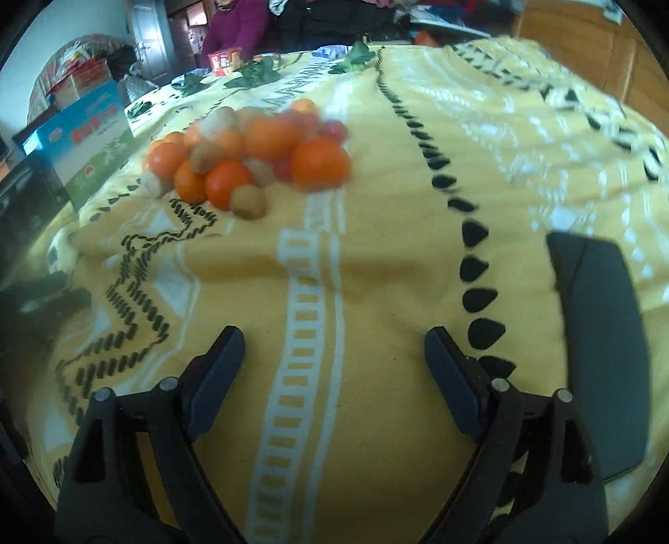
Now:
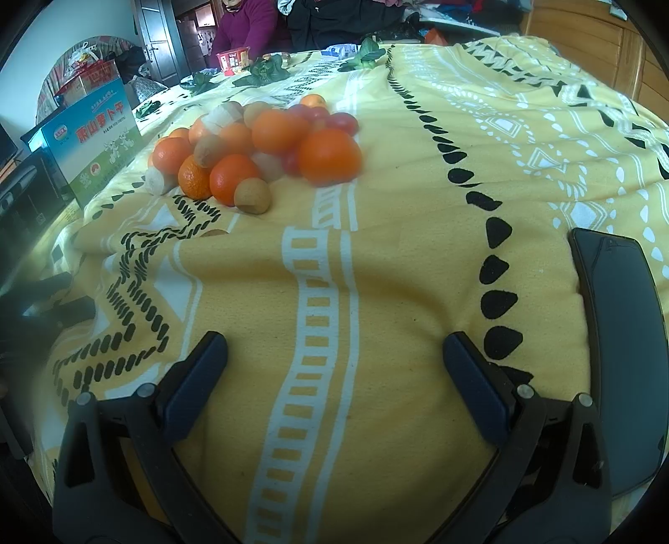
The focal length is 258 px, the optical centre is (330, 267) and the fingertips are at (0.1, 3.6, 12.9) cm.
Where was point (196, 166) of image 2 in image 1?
[192, 172]
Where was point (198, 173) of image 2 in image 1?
[194, 178]
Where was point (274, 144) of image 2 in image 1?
[267, 151]
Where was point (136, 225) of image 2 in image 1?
[135, 229]
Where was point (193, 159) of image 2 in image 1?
[189, 164]
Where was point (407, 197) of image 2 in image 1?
[392, 202]
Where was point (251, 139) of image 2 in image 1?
[244, 146]
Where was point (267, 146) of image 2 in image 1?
[260, 153]
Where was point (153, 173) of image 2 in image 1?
[149, 176]
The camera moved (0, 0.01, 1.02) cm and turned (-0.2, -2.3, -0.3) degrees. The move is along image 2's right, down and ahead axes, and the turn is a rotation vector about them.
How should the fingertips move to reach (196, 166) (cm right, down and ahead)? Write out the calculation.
Match in image 1: (192, 172)
Lens distortion: too large to triangulate
Estimated depth ≈ 17.9 cm
Right of the camera ≈ -11.0 cm
Down from the camera ≈ -8.2 cm
Offset = (right, down, depth) − fingertips = (-11.0, -8.2, 17.9) − (0.1, 3.6, 12.9) = (-11.1, -11.8, 5.0) cm
If I closed now, would that point be between the fingertips? no
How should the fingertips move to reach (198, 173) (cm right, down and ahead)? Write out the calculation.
Match in image 1: (194, 178)
Lens distortion: too large to triangulate
Estimated depth ≈ 18.0 cm
Right of the camera ≈ -10.7 cm
Down from the camera ≈ -7.6 cm
Offset = (right, down, depth) − fingertips = (-10.7, -7.6, 18.0) − (0.1, 3.6, 12.9) = (-10.8, -11.2, 5.1) cm
If I closed now, would that point be between the fingertips? no
